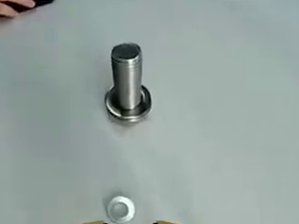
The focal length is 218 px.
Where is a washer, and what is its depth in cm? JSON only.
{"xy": [119, 210], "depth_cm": 14.6}
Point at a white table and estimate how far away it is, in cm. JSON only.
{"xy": [274, 148], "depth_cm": 16.2}
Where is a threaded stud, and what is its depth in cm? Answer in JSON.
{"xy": [127, 81], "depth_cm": 13.9}
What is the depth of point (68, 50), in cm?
22.9
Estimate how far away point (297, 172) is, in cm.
14.9
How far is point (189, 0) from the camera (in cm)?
28.1
